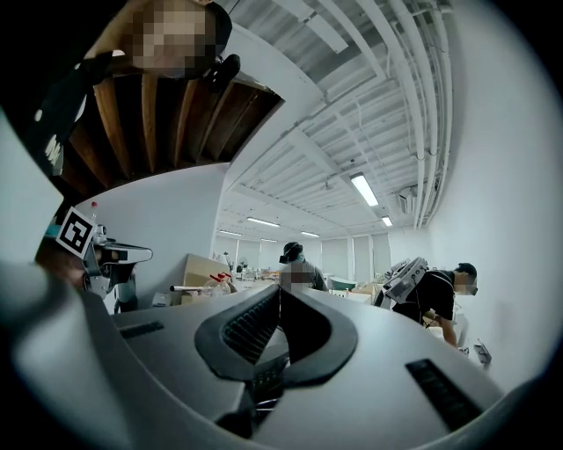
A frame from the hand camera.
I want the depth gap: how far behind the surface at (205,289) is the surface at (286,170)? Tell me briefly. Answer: The gap is 1.19 m.
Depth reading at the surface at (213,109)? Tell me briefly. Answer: It's roughly 0.80 m from the lens.
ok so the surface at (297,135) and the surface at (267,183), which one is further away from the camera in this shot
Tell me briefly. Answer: The surface at (267,183) is further away.
